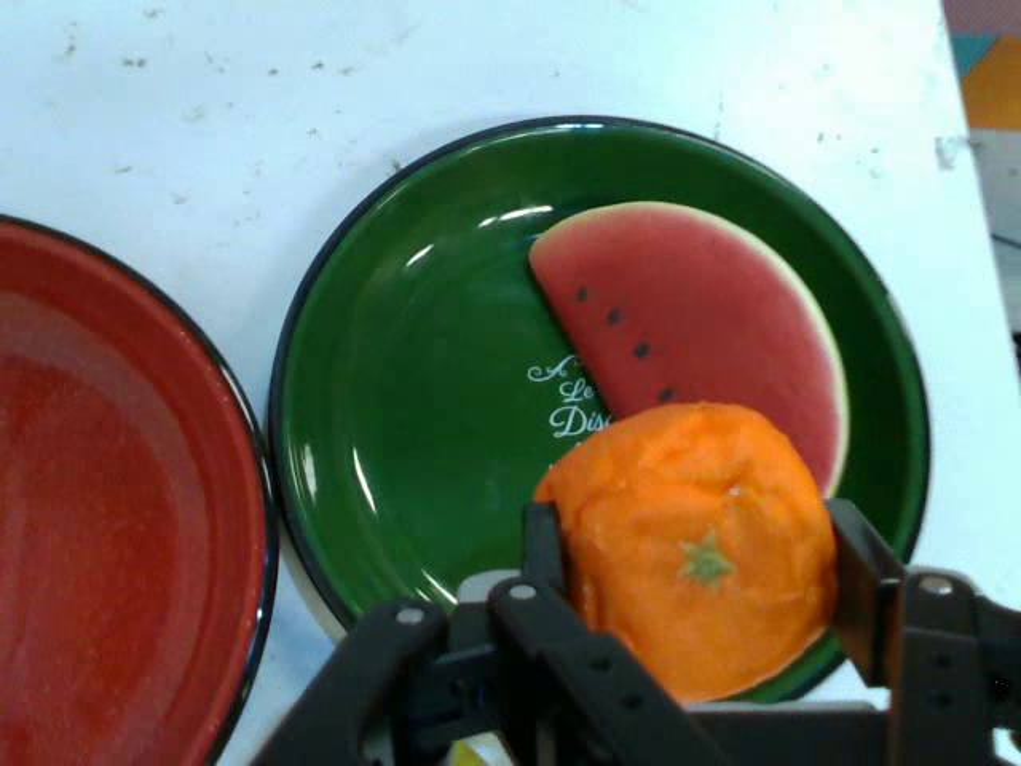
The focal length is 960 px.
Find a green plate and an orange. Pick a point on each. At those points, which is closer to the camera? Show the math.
Green plate: at (423, 371), depth ≈ 35.2 cm
Orange: at (696, 527), depth ≈ 16.2 cm
Comparison: 16.2 < 35.2
Closer: orange
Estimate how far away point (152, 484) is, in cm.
32.6
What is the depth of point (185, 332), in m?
0.31
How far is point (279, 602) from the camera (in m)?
0.33
